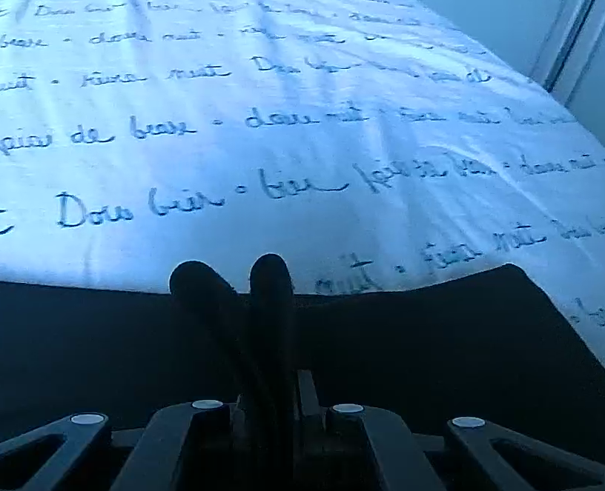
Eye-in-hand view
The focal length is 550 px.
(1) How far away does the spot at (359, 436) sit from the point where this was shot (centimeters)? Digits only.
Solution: 9.7
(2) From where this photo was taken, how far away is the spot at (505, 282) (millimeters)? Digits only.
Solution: 277
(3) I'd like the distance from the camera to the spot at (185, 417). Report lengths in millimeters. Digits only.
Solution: 96
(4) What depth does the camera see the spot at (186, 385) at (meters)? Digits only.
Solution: 0.181
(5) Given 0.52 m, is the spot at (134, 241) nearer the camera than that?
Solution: Yes.
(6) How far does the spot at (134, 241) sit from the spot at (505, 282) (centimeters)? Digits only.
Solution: 18.5
